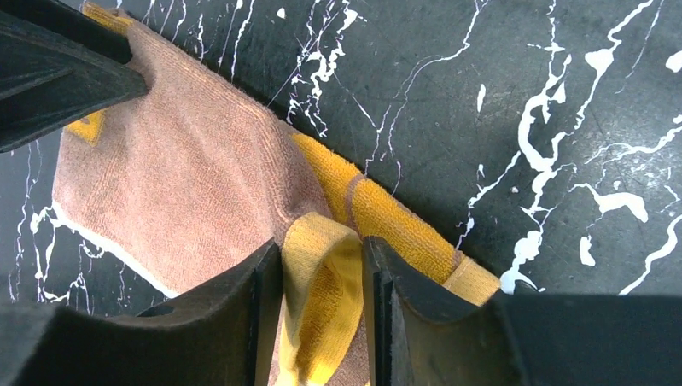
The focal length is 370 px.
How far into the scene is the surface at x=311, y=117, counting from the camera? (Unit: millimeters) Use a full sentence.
Looking through the camera, the surface at x=311, y=117 is about 179 mm away.
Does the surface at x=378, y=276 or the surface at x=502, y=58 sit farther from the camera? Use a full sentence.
Of the pair the surface at x=378, y=276 and the surface at x=502, y=58, the one farther out is the surface at x=502, y=58.
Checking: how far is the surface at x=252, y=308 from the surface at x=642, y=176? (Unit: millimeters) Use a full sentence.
The actual distance between the surface at x=252, y=308 and the surface at x=642, y=176 is close to 133 mm.
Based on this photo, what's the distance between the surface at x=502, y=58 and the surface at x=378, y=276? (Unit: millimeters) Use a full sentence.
The surface at x=502, y=58 and the surface at x=378, y=276 are 96 mm apart.
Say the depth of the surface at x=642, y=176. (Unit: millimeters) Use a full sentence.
From the lens, the surface at x=642, y=176 is about 124 mm away.
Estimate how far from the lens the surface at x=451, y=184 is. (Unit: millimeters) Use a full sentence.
The distance between the lens and the surface at x=451, y=184 is 153 mm.
